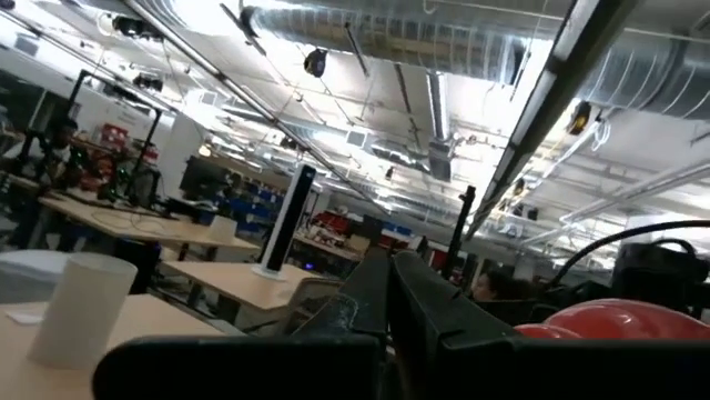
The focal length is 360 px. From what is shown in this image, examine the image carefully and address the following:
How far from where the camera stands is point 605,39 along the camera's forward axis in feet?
4.57

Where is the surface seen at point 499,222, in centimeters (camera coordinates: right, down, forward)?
(206.7, 28.6, 520.8)

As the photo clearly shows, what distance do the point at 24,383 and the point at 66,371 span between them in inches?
3.35

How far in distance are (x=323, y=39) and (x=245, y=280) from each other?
197.9 centimetres

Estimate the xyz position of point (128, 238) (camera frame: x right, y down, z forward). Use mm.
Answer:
(-1482, 228, 2308)

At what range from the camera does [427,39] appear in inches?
99.52

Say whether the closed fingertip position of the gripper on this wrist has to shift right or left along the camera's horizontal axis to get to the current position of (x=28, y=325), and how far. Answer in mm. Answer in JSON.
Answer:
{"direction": "left", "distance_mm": 902}

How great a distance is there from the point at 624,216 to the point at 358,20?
446.7 centimetres

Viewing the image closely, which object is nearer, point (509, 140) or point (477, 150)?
point (509, 140)

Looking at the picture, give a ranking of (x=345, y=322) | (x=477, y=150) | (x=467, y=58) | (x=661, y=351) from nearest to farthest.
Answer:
(x=661, y=351) → (x=345, y=322) → (x=467, y=58) → (x=477, y=150)

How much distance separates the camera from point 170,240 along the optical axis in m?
2.67

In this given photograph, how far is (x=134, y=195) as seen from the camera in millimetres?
3518

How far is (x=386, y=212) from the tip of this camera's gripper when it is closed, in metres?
5.52

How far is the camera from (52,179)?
2864 millimetres

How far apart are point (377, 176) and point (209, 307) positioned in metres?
3.19

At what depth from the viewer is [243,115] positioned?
549.1 cm

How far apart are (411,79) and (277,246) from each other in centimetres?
230.8

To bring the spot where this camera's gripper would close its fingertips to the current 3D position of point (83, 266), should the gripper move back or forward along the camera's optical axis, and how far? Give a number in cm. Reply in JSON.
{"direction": "forward", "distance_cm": 73.6}

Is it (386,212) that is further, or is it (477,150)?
(386,212)

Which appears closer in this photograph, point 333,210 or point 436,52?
point 436,52

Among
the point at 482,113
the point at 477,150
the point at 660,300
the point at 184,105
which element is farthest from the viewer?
the point at 184,105

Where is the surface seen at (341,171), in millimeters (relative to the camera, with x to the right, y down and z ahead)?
(-257, -498, 5735)

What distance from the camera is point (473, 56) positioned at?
2459 mm

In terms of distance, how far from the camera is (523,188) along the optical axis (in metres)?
5.18

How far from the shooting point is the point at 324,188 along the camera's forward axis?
5.83m

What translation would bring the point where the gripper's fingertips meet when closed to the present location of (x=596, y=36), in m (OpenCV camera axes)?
(0.913, -0.663, 1.264)

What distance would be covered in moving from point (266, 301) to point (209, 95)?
14.155ft
